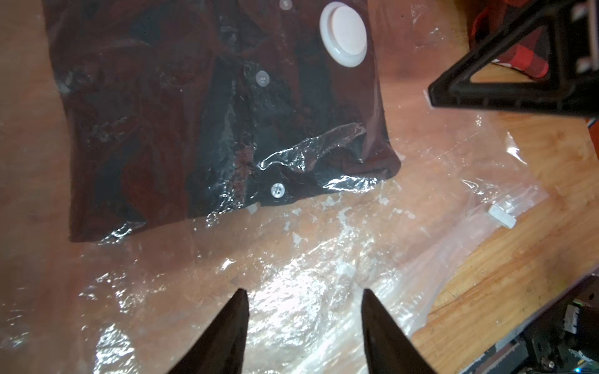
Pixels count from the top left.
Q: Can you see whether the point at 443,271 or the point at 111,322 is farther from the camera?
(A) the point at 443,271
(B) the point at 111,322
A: (A) the point at 443,271
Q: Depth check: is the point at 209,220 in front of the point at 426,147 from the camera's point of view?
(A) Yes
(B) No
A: (A) Yes
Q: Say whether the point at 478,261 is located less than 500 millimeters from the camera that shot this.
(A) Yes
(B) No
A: (A) Yes
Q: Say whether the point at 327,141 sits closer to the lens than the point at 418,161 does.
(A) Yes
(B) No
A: (A) Yes
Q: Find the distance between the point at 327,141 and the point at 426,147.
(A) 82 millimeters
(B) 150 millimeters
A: (B) 150 millimeters
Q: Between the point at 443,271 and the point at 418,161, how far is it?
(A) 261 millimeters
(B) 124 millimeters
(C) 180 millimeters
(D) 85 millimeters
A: (B) 124 millimeters
